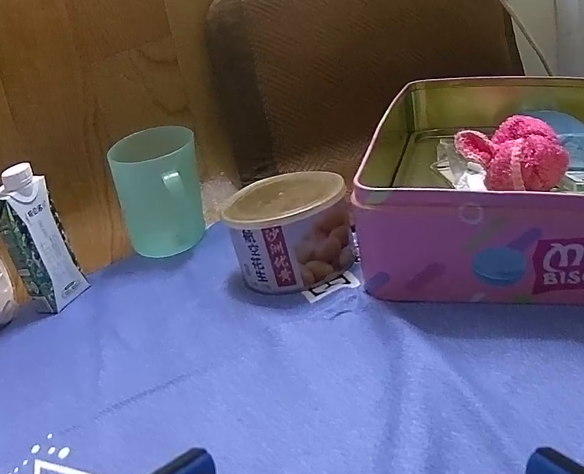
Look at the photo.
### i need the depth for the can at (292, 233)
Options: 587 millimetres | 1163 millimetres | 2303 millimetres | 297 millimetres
297 millimetres

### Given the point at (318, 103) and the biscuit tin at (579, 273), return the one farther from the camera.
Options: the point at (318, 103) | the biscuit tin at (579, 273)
the point at (318, 103)

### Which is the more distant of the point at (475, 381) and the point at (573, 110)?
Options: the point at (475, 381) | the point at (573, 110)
the point at (573, 110)

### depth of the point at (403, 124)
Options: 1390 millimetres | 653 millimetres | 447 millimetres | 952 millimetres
447 millimetres

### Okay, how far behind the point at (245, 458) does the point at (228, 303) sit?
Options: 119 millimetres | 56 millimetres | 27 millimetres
119 millimetres

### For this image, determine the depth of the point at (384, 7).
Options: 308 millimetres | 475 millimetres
475 millimetres

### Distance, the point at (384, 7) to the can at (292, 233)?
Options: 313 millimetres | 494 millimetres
313 millimetres

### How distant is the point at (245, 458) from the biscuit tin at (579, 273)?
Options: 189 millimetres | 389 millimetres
189 millimetres

